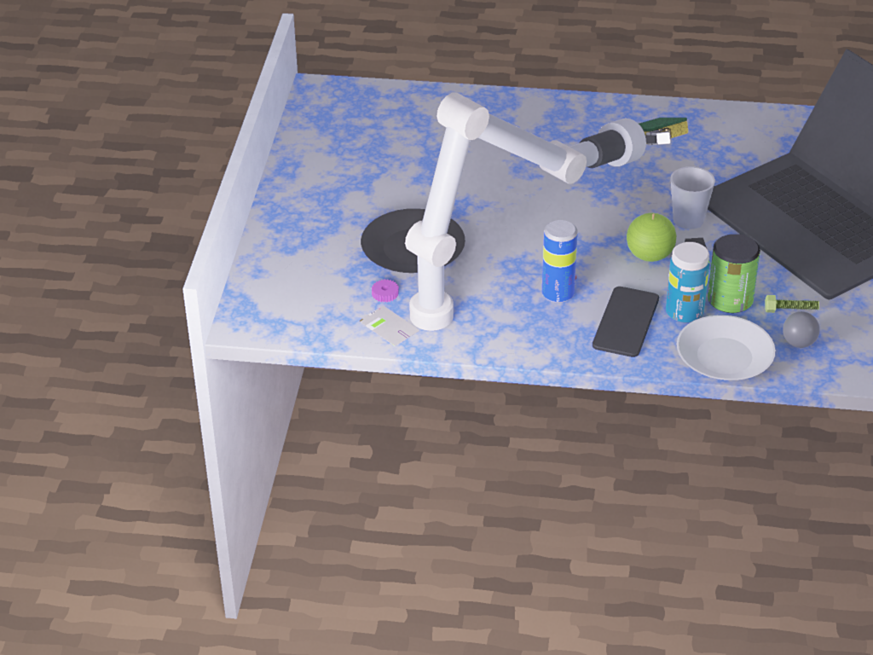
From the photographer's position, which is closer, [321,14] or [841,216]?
[841,216]

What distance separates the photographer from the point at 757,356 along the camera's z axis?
9.303ft

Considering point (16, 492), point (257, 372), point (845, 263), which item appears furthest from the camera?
point (16, 492)

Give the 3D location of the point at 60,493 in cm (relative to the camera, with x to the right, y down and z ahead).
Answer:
(-72.9, 32.2, 353.8)

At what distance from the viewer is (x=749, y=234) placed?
3.060m

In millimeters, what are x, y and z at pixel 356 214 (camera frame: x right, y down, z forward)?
(-137, -194, 3131)

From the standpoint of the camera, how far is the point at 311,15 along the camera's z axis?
4864 millimetres

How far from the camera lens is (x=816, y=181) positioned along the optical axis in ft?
10.403

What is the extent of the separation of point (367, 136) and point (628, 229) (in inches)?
22.22

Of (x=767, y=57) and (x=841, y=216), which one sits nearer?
(x=841, y=216)

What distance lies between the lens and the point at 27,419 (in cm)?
369.6

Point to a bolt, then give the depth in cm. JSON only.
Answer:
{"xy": [789, 304], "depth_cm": 291.6}

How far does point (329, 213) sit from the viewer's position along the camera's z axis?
123.37 inches

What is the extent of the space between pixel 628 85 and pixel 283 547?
1.736 m

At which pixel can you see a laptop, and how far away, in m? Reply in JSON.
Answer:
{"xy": [816, 190], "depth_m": 3.150}

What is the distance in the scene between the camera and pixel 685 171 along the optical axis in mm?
3085

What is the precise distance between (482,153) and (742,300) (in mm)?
603

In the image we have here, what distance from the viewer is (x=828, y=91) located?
3189mm

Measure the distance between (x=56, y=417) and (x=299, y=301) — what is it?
95.1cm
